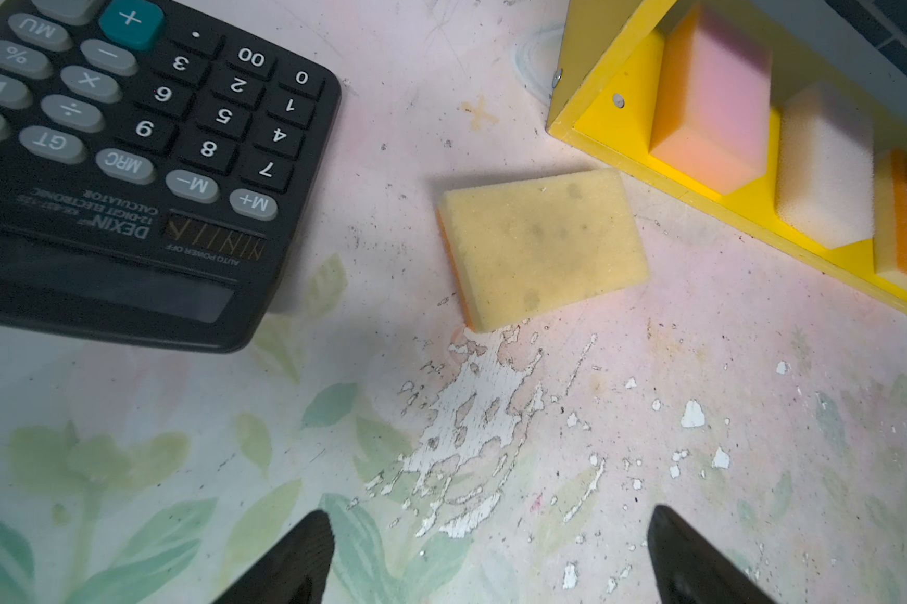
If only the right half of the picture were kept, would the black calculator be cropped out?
yes
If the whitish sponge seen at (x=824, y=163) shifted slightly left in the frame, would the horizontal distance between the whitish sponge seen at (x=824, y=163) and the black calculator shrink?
yes
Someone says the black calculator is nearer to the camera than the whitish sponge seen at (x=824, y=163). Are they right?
yes
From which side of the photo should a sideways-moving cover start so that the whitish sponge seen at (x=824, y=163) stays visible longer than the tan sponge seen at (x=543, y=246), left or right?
left
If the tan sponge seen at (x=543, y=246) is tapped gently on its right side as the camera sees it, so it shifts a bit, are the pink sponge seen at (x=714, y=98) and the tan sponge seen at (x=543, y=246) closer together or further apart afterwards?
further apart
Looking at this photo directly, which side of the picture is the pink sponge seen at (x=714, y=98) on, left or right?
right
